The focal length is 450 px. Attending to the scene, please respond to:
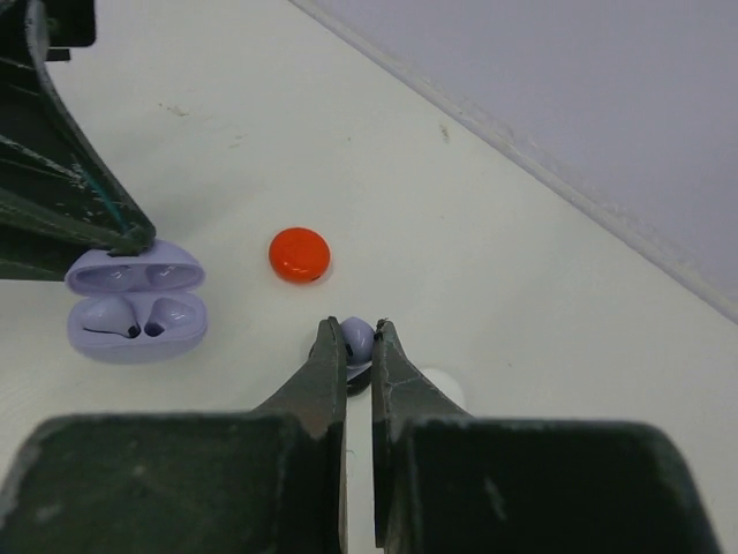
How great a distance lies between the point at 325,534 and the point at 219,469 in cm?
3.8

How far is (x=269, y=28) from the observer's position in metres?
0.55

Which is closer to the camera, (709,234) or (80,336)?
(80,336)

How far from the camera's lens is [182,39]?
0.49m

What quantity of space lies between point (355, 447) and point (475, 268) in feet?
1.15

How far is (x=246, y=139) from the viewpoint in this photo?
436 millimetres

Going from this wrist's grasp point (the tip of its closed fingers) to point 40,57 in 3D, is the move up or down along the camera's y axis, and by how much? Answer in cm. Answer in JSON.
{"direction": "up", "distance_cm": 10.2}

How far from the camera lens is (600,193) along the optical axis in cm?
49.9

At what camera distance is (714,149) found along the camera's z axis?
41.2 centimetres

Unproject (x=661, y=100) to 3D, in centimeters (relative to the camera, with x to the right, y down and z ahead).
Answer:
(27.4, -16.6, 41.7)

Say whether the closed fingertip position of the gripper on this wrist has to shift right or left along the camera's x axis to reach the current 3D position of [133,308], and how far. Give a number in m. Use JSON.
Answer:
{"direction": "left", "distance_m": 0.086}

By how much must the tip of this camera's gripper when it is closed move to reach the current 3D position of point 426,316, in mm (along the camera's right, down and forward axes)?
(49, 15, 226)

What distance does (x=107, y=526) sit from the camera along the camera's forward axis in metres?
0.03

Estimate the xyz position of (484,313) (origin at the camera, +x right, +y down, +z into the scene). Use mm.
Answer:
(102, 30, 395)

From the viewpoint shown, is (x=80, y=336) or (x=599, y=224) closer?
(x=80, y=336)

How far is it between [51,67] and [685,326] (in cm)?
67.0

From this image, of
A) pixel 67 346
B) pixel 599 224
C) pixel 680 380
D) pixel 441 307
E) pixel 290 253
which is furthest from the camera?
pixel 599 224

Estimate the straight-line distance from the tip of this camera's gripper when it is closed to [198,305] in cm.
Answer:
7.0

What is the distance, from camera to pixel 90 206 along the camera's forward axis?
0.16 metres

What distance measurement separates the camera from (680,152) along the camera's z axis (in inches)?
16.92

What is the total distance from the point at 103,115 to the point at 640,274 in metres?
0.56

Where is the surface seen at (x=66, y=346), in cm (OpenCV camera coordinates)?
(-19.4, 4.4, 28.6)

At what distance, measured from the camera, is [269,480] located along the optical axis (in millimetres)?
32

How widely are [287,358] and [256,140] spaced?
0.755ft

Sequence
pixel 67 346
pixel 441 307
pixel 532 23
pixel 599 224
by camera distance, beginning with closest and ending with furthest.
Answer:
pixel 67 346 < pixel 441 307 < pixel 532 23 < pixel 599 224

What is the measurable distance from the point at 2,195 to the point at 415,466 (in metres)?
0.17

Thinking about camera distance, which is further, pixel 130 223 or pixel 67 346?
pixel 67 346
